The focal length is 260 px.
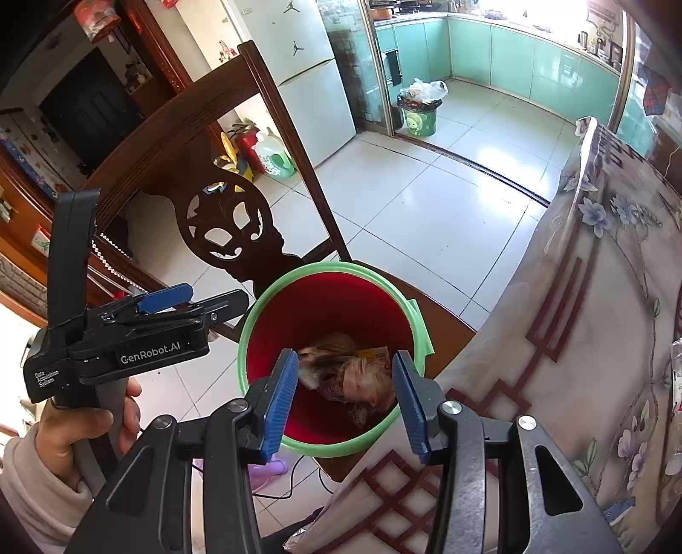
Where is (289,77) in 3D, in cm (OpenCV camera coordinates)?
(-26.6, -106.9, 99.5)

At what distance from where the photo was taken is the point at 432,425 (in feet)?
0.226

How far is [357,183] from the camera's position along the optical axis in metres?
1.365

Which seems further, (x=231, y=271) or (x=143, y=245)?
(x=143, y=245)

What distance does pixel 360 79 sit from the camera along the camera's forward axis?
4.156 feet

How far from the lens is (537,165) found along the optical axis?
113.9 centimetres

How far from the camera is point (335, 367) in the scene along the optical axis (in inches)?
16.56

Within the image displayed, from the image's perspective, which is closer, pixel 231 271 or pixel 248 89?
pixel 248 89

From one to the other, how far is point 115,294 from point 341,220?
1605 mm

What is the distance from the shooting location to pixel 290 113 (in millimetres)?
1151

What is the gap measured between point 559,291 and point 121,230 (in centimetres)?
296.6

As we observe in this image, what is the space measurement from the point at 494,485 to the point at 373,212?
1.231m

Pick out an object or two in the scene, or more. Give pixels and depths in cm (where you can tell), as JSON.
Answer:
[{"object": "trash", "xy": [354, 379], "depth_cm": 40.3}, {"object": "full green bin", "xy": [420, 113], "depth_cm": 127.8}, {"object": "floral cloth", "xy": [597, 320]}]

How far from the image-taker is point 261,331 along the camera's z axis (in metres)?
0.366

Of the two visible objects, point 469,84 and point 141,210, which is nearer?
point 469,84

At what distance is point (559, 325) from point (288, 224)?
4.349ft

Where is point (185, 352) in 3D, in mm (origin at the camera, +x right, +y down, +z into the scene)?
(-84, 34, 120)

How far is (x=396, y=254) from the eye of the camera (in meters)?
1.111
